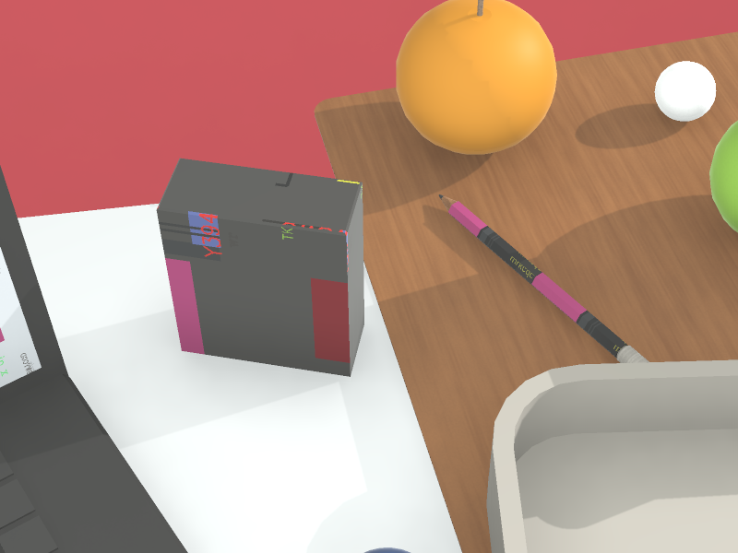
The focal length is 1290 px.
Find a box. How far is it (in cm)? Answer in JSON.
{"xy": [265, 264], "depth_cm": 48.0}
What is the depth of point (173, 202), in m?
0.47
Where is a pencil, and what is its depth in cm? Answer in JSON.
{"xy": [543, 284], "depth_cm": 54.3}
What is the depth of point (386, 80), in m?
0.99
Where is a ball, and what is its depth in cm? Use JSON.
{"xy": [684, 91], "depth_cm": 60.4}
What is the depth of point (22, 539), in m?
0.46
